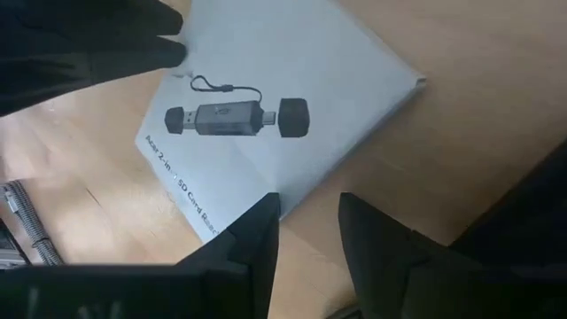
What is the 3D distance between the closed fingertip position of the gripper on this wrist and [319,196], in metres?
0.011

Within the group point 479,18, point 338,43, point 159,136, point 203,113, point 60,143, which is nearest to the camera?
point 479,18

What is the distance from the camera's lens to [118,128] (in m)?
0.193

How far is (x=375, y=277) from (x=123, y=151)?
0.182 meters

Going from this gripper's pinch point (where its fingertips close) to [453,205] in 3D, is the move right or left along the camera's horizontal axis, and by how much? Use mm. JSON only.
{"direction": "right", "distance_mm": 44}

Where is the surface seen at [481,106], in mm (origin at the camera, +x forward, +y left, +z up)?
(82, -57, 15)

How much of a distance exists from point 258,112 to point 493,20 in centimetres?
8.3

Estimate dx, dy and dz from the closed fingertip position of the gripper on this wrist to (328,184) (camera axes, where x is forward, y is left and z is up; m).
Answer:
(0.006, -0.007, 0.009)

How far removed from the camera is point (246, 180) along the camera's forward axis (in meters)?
0.132

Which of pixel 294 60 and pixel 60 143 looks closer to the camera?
pixel 294 60

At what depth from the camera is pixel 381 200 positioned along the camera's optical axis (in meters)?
0.104

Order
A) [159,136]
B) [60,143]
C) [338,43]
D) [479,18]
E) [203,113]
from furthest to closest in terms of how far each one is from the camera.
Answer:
[60,143] → [159,136] → [203,113] → [338,43] → [479,18]

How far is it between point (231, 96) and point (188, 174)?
0.051 m

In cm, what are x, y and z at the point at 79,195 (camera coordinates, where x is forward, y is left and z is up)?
(25.4, 18.2, -3.1)

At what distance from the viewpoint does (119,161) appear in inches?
7.95

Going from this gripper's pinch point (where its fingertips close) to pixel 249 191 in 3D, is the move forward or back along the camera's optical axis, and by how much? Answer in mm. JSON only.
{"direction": "forward", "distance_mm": 23}

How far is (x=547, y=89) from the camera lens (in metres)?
0.073

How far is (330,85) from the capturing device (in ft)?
0.334

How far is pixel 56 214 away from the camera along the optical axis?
30.0cm

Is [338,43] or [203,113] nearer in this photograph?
[338,43]

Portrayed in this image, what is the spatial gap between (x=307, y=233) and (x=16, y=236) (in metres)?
0.486

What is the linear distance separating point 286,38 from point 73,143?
220mm

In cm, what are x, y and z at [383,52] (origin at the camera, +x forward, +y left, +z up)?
(9.1, -3.2, 3.4)

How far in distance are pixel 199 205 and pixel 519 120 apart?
0.137 metres

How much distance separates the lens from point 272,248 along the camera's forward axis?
0.080 meters

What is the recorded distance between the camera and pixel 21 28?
3.56 inches

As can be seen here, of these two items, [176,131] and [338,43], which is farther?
[176,131]
